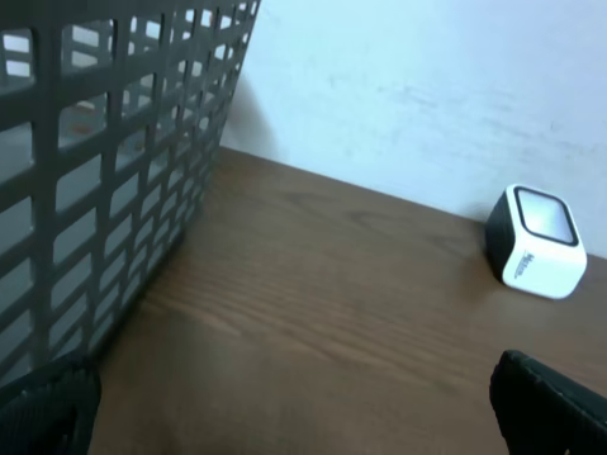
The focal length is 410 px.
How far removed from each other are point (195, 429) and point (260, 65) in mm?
470

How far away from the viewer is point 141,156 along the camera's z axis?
194mm

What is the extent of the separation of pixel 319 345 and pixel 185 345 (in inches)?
4.20

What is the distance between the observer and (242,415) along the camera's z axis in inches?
10.52

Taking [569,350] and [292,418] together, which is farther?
[569,350]

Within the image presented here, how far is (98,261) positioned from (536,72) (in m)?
0.564

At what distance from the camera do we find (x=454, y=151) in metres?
0.593

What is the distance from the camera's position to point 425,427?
0.970 feet

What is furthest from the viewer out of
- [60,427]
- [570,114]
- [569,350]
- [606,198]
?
[606,198]

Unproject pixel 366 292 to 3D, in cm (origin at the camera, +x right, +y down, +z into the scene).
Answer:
(6.3, 6.4, 41.3)

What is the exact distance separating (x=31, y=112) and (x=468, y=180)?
59.7 centimetres

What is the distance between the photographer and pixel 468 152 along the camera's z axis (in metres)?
0.592

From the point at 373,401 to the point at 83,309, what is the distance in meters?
0.210

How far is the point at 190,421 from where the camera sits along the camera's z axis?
254 mm

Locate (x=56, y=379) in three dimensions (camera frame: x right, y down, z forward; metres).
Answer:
(-0.050, 0.031, 0.082)

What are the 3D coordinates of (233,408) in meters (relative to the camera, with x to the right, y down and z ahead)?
(-0.046, 0.119, 0.269)

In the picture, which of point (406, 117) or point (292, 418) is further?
point (406, 117)

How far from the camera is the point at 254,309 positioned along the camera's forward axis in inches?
13.84

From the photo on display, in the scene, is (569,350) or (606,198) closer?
(569,350)

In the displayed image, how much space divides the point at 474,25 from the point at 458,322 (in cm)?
36.6

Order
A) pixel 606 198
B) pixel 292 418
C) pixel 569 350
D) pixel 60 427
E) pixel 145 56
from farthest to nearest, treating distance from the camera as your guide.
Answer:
pixel 606 198 > pixel 569 350 > pixel 292 418 > pixel 145 56 > pixel 60 427

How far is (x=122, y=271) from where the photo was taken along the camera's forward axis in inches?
9.17

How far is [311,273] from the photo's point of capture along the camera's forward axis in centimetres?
41.6
